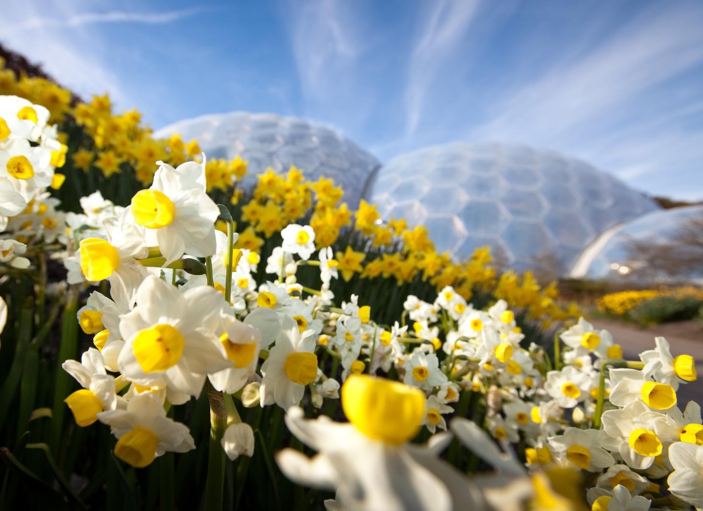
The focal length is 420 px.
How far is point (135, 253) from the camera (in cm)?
15.0
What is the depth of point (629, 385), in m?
0.234
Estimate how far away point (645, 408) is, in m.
0.225
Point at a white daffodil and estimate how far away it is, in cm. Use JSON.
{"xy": [172, 339], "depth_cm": 13.3}
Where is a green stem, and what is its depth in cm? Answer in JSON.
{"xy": [229, 259], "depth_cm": 15.8}
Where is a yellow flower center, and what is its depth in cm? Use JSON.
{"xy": [383, 408], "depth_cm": 9.2}
